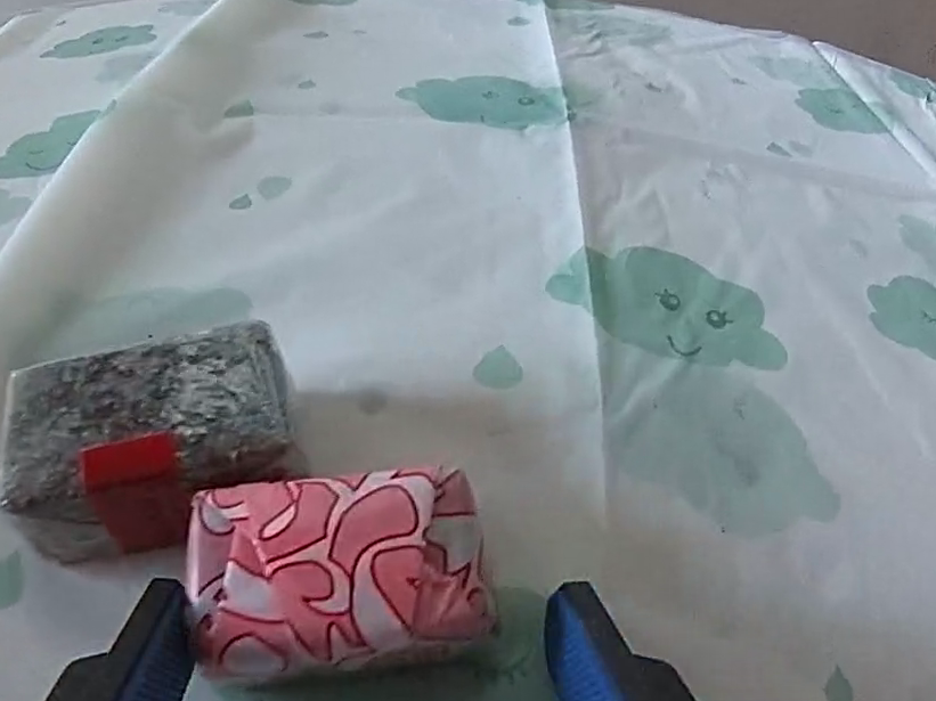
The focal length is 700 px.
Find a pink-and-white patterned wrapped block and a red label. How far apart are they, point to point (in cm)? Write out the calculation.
Pink-and-white patterned wrapped block: at (342, 576), depth ~ 10.7 cm
Red label: at (132, 489), depth ~ 12.0 cm
Gap across the image ~ 4.0 cm
Depth gap = 12.0 - 10.7 = 1.3 cm
Distance = sqrt(gap across the image**2 + depth gap**2) = sqrt(4.0**2 + 1.3**2) = 4.2 cm
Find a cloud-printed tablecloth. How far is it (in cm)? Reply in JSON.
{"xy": [724, 507], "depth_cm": 13.8}
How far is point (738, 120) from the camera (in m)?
0.243
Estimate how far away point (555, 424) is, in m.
0.154
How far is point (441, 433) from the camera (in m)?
0.153
